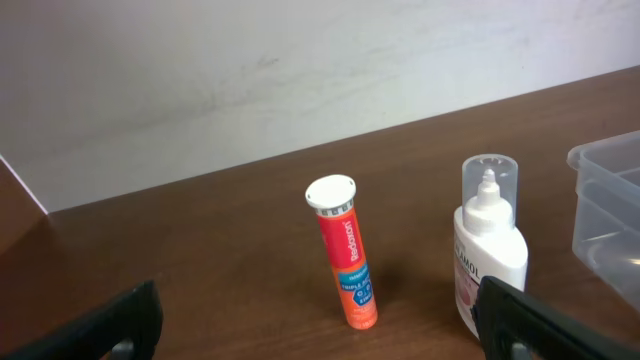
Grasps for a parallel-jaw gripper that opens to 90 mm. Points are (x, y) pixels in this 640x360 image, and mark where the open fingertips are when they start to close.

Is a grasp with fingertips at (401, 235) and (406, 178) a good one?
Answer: No

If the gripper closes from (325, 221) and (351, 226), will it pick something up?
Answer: No

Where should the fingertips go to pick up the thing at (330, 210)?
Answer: [[305, 218], [375, 229]]

